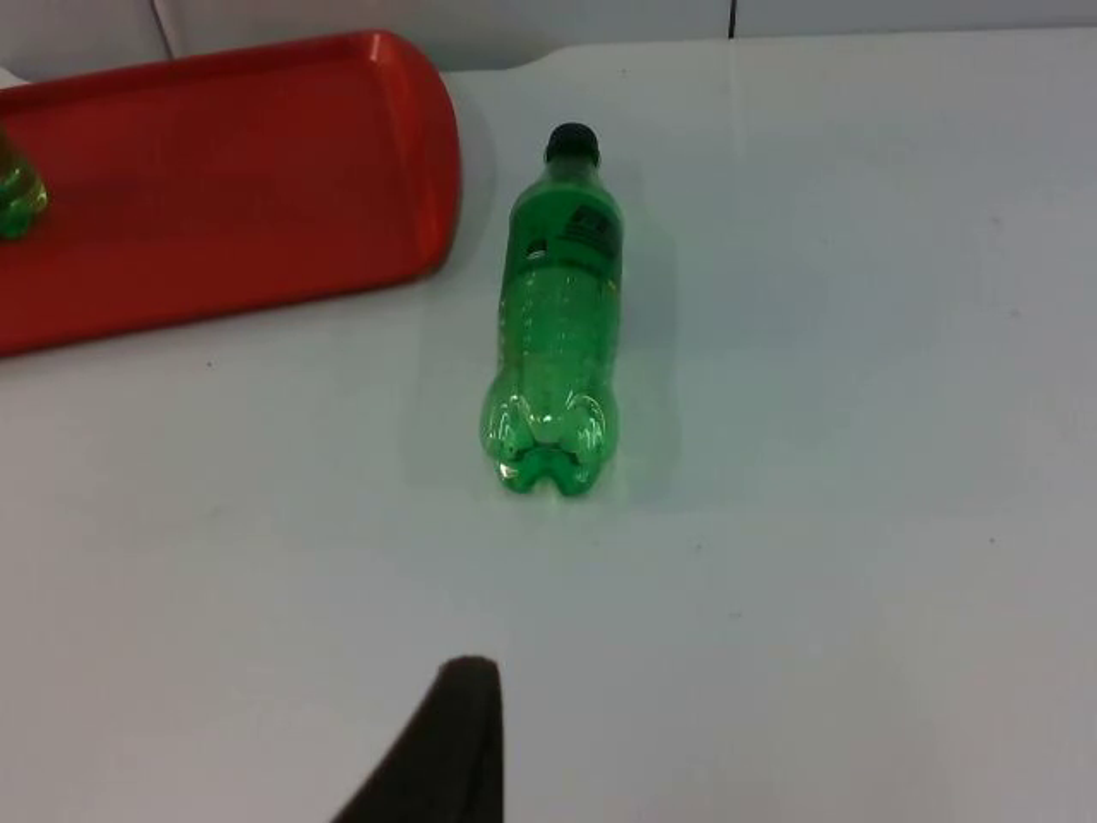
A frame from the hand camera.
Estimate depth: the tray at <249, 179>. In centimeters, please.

65.2 centimeters.

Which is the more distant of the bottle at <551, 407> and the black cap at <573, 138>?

The black cap.

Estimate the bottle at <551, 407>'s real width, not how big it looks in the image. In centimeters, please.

5.6 centimeters.

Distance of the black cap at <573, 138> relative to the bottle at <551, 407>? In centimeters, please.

21.2 centimeters.

